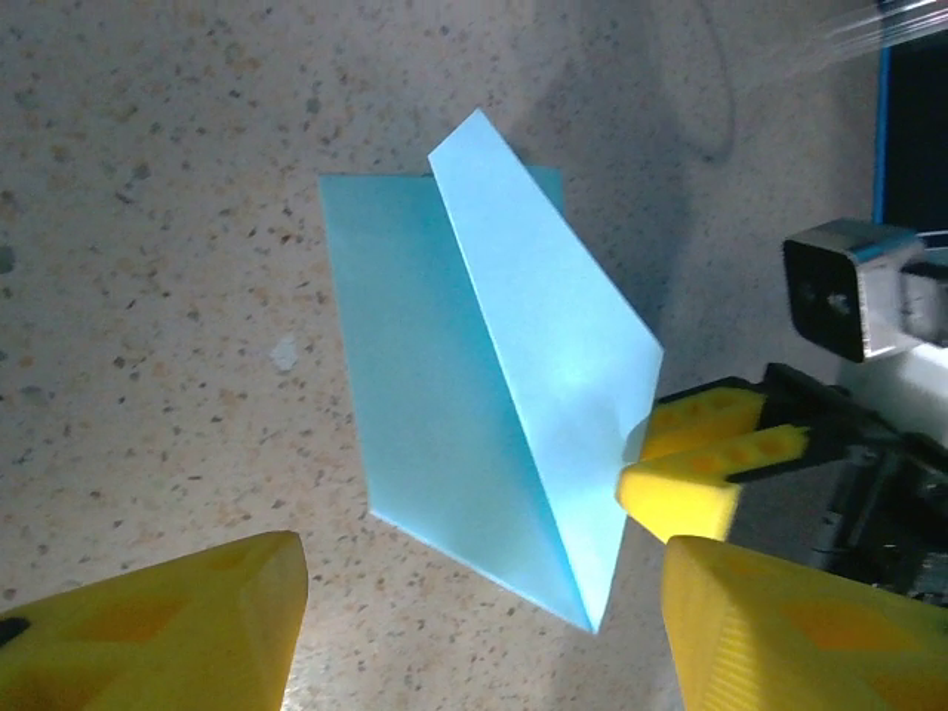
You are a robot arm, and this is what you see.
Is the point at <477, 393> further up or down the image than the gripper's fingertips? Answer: Up.
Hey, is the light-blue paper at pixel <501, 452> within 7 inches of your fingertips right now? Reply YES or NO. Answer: YES.
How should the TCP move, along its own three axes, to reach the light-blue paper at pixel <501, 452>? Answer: Right: 0.3 inches; down: 2.3 inches; forward: 4.3 inches.
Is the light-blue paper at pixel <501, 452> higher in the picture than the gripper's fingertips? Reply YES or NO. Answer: YES.
